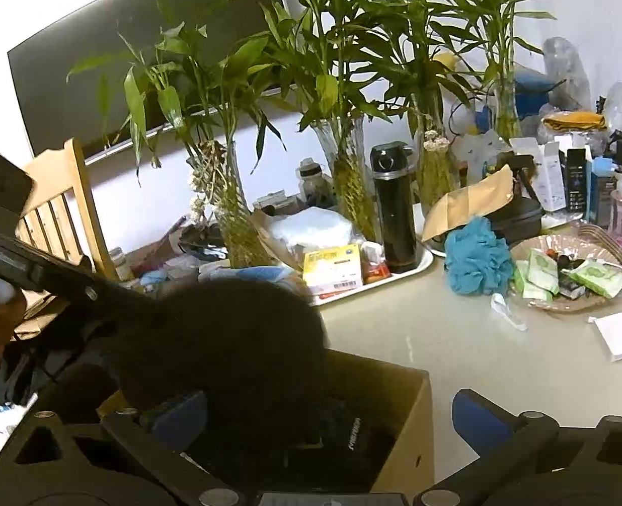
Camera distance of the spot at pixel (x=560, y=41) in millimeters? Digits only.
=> 1122
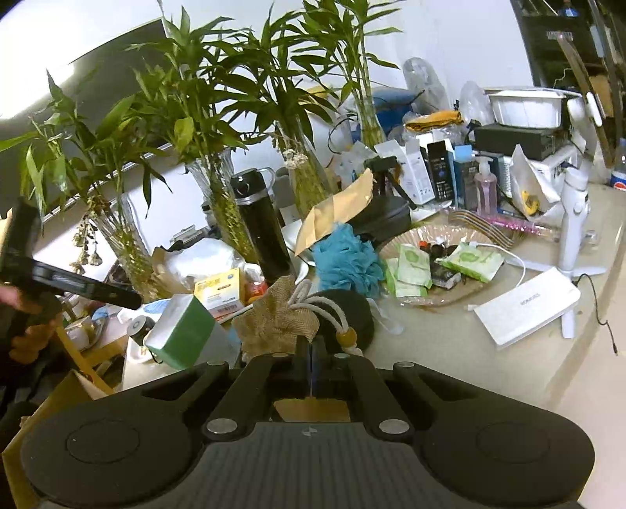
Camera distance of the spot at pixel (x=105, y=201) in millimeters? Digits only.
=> 477
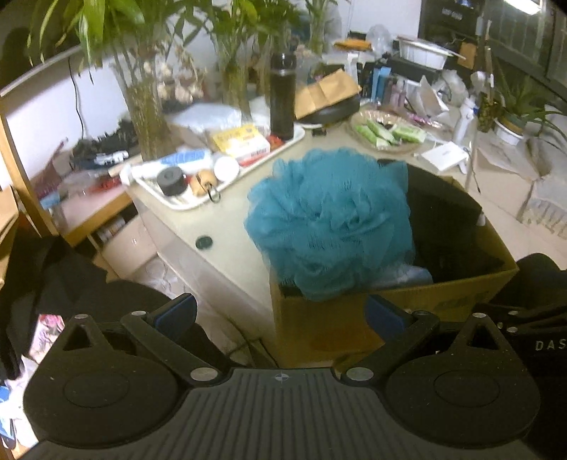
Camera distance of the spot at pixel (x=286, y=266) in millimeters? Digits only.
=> 171
